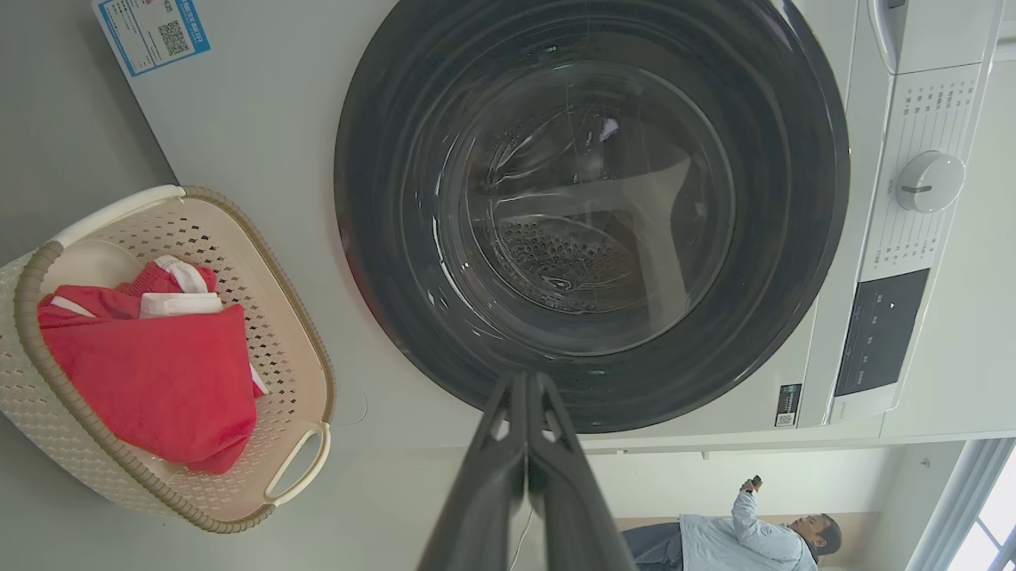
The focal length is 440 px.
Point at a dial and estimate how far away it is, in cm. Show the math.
Position in the image: (930, 180)
Edge pixels: (918, 212), (939, 152)
Apparent span = √((939 − 918)² + (212 − 152)²) = 64 px
Real span ≈ 4.2 cm
Distance from the camera = focal length × real span ÷ apparent span = 440 × 4.2 ÷ 64 = 28.9 cm
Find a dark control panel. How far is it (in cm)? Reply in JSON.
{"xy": [880, 330], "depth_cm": 37.9}
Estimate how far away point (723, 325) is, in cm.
37.4
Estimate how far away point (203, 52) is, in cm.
28.8
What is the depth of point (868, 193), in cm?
31.6
